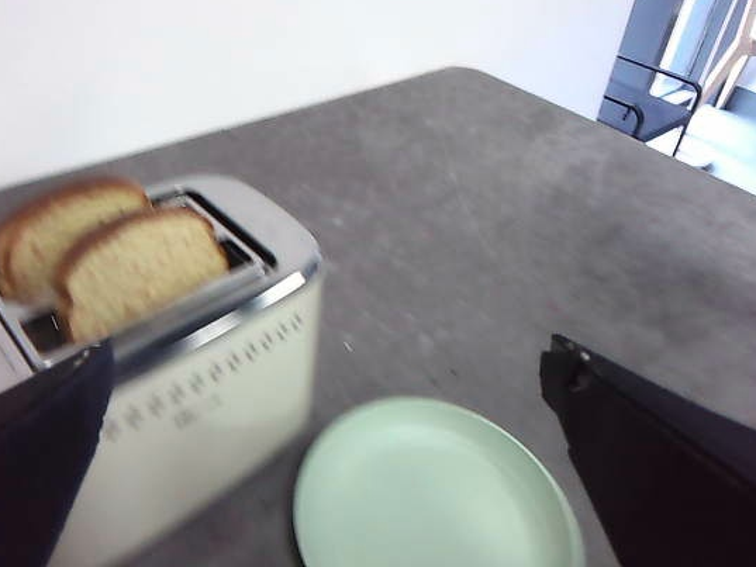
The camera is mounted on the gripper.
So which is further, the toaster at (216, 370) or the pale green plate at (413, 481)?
The pale green plate, it's more distant.

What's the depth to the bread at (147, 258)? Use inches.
I'd say 15 inches.

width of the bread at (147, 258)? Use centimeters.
Around 6 centimeters, I'd say.

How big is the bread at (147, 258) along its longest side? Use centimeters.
10 centimeters, roughly.

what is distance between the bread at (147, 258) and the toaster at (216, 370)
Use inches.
Straight line: 3 inches.

